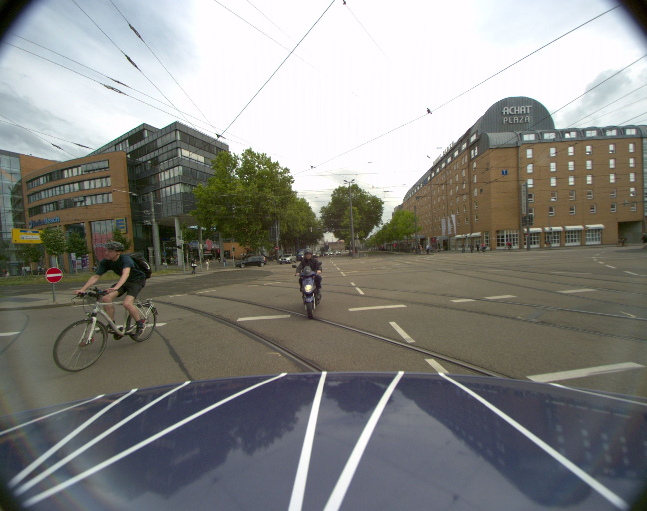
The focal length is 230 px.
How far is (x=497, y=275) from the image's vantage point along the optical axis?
1211cm

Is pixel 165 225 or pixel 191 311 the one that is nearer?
pixel 191 311

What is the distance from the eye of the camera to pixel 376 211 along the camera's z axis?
6535 centimetres

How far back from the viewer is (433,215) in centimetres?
7308

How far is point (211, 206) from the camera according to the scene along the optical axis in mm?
34589

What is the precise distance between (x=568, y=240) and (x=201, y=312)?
6545cm

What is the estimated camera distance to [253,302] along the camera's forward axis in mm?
8271

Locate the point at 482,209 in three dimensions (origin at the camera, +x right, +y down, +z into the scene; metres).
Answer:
(32.04, -9.83, 46.17)

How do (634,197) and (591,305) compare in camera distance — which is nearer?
(591,305)

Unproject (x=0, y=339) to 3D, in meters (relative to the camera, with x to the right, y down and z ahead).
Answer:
(-7.69, 1.93, 5.38)

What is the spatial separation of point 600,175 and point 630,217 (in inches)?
394

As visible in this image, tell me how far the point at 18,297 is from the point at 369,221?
63.1 m

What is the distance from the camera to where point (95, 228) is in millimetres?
46653

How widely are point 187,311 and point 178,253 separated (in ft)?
178

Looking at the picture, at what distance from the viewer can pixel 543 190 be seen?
42935mm

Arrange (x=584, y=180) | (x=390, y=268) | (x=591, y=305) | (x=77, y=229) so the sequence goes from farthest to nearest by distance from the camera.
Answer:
(x=584, y=180) > (x=77, y=229) > (x=390, y=268) > (x=591, y=305)

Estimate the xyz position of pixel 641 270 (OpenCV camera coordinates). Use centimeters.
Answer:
(1593, 60, 1141)

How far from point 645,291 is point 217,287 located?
56.0 feet

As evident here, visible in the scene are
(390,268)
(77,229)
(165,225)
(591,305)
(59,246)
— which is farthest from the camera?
(165,225)

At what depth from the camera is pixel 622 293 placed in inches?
274

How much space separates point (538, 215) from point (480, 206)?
9.60 m

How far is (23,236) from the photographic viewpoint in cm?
3376

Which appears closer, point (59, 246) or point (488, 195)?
point (59, 246)
